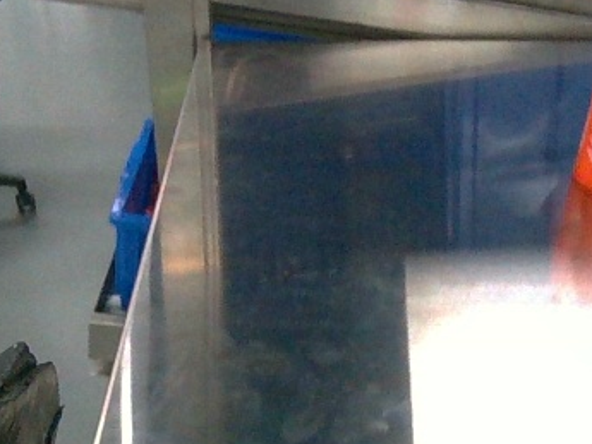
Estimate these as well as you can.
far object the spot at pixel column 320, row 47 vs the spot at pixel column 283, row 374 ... spot at pixel column 320, row 47
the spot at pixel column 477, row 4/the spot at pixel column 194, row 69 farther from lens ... spot at pixel column 477, row 4
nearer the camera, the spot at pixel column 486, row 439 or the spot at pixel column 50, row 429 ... spot at pixel column 50, row 429
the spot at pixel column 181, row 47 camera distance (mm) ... 699
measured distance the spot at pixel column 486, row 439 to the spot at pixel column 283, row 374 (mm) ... 82
